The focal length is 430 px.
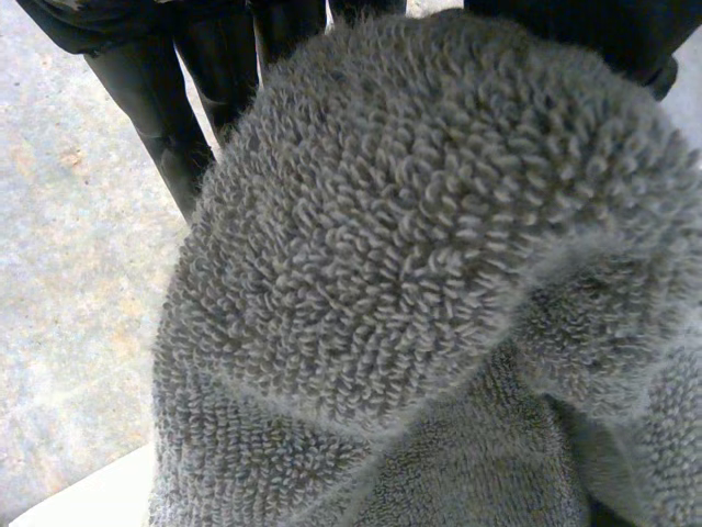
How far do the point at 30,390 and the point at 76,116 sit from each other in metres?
0.381

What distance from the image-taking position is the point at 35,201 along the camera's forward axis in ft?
1.888

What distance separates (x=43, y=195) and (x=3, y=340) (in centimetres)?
20.3

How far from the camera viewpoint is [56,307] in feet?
1.938

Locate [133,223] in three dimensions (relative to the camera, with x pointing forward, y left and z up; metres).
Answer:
(0.612, 0.313, 0.062)

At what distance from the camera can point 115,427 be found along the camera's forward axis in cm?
62.2

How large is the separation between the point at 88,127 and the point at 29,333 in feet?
0.961

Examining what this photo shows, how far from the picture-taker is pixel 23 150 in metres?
0.568

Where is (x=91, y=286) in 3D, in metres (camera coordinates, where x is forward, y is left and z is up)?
(0.602, 0.366, -0.027)

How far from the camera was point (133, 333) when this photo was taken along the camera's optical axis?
2.039 feet

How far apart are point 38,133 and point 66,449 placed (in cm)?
44.0

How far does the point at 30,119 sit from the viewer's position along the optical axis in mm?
568

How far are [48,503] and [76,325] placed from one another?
24.6 cm

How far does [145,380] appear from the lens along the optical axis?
62.9 centimetres

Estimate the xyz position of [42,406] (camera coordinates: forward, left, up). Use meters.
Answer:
(0.594, 0.431, -0.194)

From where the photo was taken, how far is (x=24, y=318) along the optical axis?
58.1cm

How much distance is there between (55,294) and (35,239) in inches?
3.08

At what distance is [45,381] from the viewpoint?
59.3 cm
